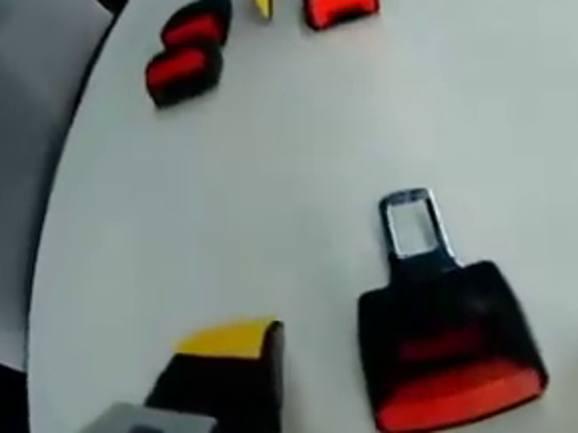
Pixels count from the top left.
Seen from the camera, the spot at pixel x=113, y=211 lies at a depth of 24 cm.
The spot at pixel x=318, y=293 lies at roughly 16 cm from the camera.
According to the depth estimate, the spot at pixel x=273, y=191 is 20 cm from the camera.
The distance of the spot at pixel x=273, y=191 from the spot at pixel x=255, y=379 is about 12 cm.
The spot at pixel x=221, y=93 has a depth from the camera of 27 cm.
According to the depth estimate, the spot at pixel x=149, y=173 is 24 cm from the camera.
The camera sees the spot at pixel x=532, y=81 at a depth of 18 cm.
